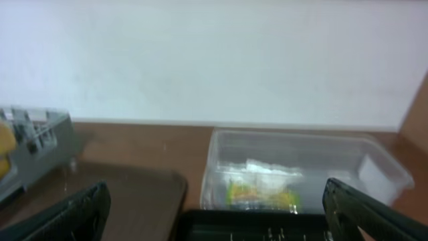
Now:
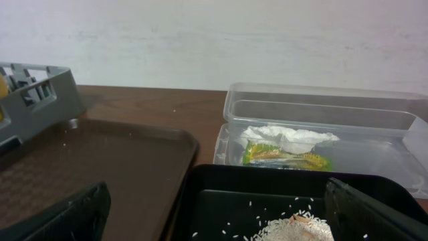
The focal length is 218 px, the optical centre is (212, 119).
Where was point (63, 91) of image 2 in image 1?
[63, 136]
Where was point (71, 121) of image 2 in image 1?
[70, 165]
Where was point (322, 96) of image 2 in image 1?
[291, 141]
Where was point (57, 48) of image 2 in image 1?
[53, 89]
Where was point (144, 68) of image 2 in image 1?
[135, 106]
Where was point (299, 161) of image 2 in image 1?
[273, 201]
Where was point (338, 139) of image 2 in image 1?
[305, 178]
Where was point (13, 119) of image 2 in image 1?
[19, 169]
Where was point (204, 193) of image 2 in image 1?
[193, 235]
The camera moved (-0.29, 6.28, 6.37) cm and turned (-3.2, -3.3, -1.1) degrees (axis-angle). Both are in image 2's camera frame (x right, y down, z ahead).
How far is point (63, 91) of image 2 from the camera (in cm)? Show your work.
In image 1: (63, 136)
Lens distortion: small
Corrected for the turn = (63, 136) rotated by (3.2, 3.3, 1.1) degrees = (81, 121)
Parallax in y = 121 - 91 = 30 px
Pixels from centre = 121 - 119 = 2 px
Depth = (focal length · move down - pixels from centre · move ahead) / parallax = (218 · 6.28 - 2 · 6.37) / 30 = (1369.04 - 12.74) / 30 = 1356.3 / 30 = 45.2 cm
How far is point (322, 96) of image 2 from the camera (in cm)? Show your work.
In image 1: (291, 141)
Lens distortion: small
Corrected for the turn = (291, 141) rotated by (3.2, 3.3, 1.1) degrees = (305, 131)
Parallax in y = 131 - 96 = 35 px
Pixels from centre = 131 - 119 = 12 px
Depth = (focal length · move down - pixels from centre · move ahead) / parallax = (218 · 6.28 - 12 · 6.37) / 35 = (1369.04 - 76.44) / 35 = 1292.6 / 35 = 36.9 cm
